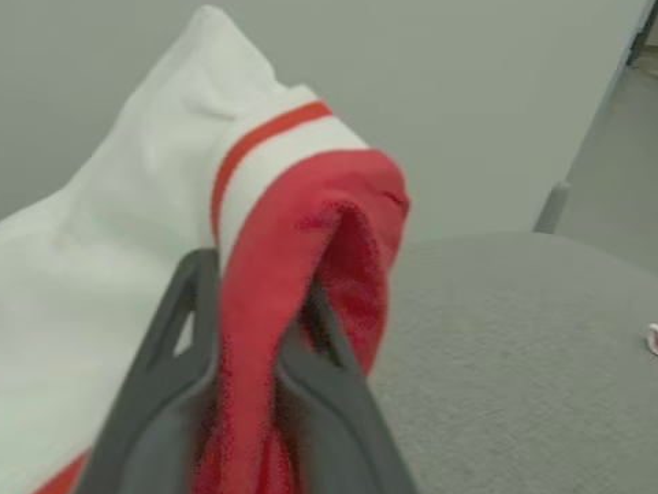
Query: Looking at this photo, what's the depth of the point at 41,89?
Result: 53.7 centimeters.
Query: What distance separates the point at 646,333 from the camera?
Result: About 48.9 centimeters.
Query: Let me know whether the point at 12,171 is farther from the camera than 20 centimeters.
Result: Yep
